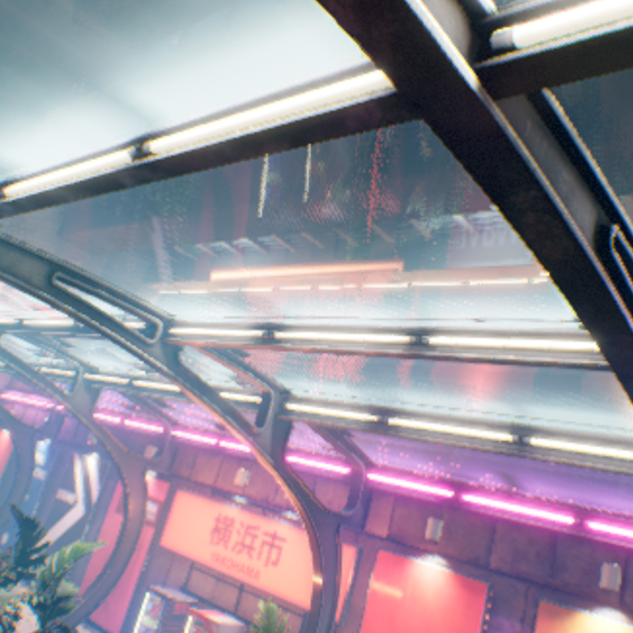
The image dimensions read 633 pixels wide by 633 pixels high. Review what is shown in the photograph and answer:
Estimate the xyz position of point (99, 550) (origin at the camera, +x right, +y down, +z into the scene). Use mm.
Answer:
(-6744, 7296, 19702)

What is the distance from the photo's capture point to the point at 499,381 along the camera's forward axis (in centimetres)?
3630

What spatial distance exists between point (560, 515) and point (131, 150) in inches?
375

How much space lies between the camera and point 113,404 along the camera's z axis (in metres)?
22.8

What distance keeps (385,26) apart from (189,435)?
54.3 feet

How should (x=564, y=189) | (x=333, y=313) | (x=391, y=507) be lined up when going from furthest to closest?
(x=333, y=313)
(x=391, y=507)
(x=564, y=189)

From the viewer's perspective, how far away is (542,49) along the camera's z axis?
2218 millimetres

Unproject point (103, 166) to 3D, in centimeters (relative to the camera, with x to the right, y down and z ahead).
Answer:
(-152, -108, 446)

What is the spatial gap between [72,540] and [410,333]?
1817 cm

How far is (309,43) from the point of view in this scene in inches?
628

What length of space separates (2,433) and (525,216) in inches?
1126

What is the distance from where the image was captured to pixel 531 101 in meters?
2.92

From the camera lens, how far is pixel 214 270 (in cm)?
3065

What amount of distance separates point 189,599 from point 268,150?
15.3 meters

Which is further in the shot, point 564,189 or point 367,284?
point 367,284

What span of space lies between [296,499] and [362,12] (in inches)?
429

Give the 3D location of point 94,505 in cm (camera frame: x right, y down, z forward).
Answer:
(-733, 625, 2084)

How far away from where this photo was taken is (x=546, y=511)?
427 inches

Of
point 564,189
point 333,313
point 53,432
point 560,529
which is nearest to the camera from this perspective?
point 564,189

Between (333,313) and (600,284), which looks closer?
(600,284)

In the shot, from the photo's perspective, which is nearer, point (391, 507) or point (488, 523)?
point (488, 523)

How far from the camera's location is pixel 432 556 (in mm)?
12906

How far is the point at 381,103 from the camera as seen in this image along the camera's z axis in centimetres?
275
